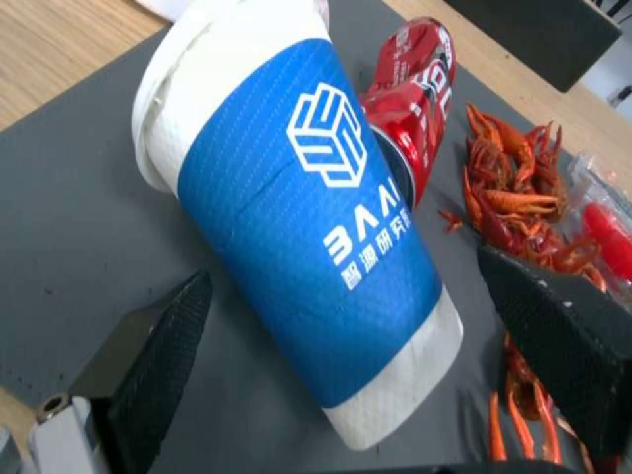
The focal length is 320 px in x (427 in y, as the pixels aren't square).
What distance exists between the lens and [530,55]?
459 mm

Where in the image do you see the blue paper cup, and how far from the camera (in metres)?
[309, 217], 0.099 metres

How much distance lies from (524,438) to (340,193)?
0.416 feet

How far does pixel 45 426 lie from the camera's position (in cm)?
5.8

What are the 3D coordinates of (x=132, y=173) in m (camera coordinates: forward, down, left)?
(0.155, -0.025, 0.089)

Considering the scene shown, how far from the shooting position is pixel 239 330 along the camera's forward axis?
140 mm

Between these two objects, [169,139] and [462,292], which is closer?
[169,139]

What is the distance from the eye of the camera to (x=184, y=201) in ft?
0.371

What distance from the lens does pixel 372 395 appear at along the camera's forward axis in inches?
4.05

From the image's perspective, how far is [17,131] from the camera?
5.65 inches

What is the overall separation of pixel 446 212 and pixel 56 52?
0.249 metres

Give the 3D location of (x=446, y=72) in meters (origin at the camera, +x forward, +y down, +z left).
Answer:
(0.186, -0.074, -0.076)

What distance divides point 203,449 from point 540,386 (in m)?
0.154

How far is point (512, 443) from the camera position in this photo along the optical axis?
0.159 meters

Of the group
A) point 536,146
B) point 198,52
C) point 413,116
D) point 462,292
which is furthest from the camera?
point 536,146

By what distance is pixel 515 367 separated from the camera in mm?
168

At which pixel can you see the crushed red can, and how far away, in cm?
(415,98), 16.1 cm

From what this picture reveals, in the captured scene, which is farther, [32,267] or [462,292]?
[462,292]

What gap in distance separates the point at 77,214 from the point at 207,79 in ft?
0.281
